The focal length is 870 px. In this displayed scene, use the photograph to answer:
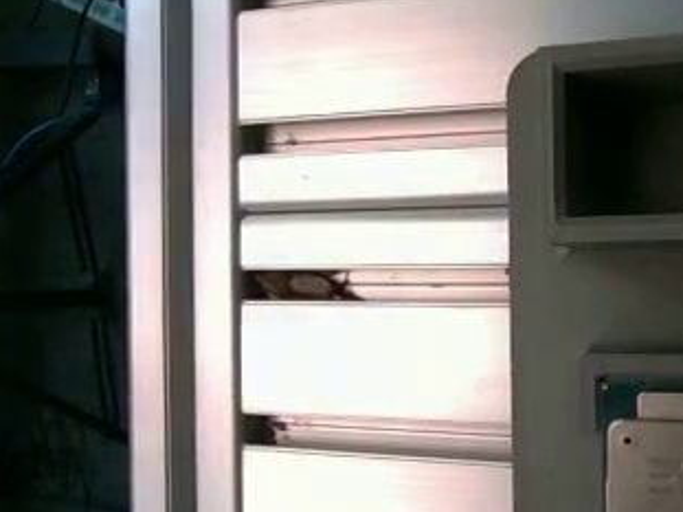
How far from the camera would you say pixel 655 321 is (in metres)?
0.199

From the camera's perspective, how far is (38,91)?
139.0cm

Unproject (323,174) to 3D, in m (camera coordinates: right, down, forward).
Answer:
(-0.005, -0.023, 0.252)

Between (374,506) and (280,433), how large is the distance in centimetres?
3.5

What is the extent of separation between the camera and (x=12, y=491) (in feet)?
4.552

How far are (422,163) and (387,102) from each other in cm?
2.0

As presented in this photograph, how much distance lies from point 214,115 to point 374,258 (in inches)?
2.56

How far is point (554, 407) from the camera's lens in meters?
0.205

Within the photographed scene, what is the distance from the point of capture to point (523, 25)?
8.85 inches

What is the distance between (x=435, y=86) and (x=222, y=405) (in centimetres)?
11.1

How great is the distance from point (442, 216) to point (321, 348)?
0.051 m

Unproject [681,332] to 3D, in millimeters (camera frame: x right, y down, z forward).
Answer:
(80, 18, 198)

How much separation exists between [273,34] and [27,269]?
4.004 ft

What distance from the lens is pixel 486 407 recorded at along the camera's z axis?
9.21 inches

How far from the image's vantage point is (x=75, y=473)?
136.1 cm

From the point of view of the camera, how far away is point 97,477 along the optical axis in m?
1.349

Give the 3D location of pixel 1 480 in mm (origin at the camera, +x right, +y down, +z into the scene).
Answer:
(-527, 349, 1391)

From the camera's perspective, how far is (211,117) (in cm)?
26.3
